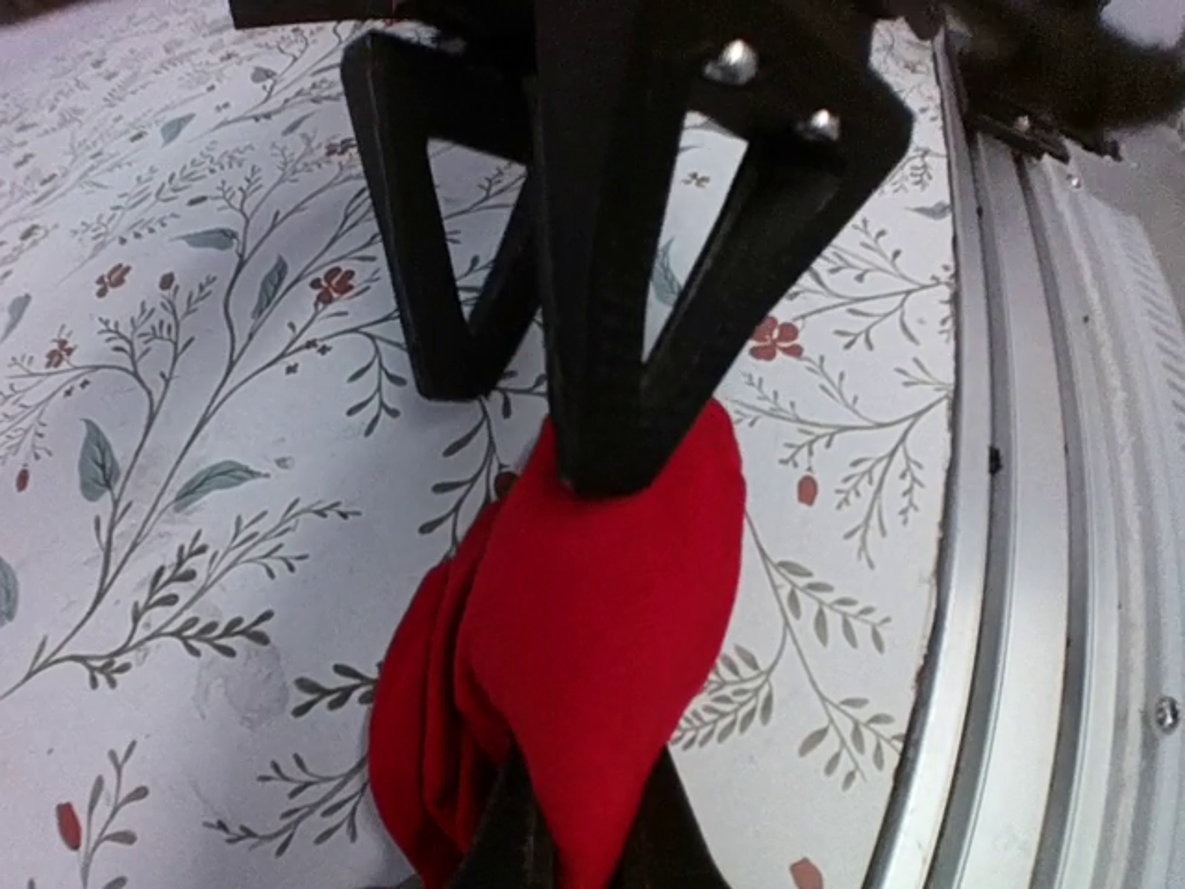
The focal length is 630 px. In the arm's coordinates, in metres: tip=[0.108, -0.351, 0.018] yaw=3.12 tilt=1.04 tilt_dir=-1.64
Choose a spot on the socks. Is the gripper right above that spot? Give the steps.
Socks: at (574, 630)
Where the gripper would land: (588, 755)
Error right in the image ≈ -0.004 m
Error up in the image ≈ 0.015 m
Image right, in the arm's axes = (cos(yaw), sin(yaw)) = (cos(3.12), sin(3.12)) = (-1.000, 0.022)
Image up, in the arm's axes = (-sin(yaw), cos(yaw)) = (-0.022, -1.000)
Move = error right * image right + error up * image up = -0.004 * (-1.000, 0.022) + 0.015 * (-0.022, -1.000) = (0.004, -0.015) m
New position = tip + move = (0.108, -0.351) + (0.004, -0.015) = (0.112, -0.366) m
Length of the move = sqrt(0.004^2 + (-0.015)^2) = 0.016 m
Lined up (within 0.02 m)? 0.016 < 0.02, so yes
